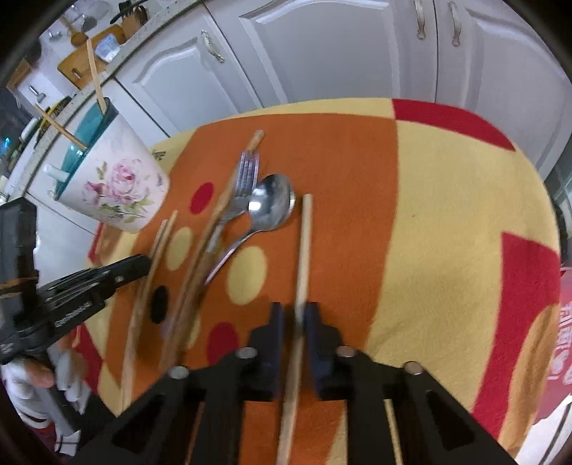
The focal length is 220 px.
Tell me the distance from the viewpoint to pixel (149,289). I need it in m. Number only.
0.177

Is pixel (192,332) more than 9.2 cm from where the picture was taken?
yes

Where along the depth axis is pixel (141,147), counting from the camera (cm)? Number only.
17.9

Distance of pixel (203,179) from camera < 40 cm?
yes

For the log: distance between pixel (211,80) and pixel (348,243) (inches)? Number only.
23.8

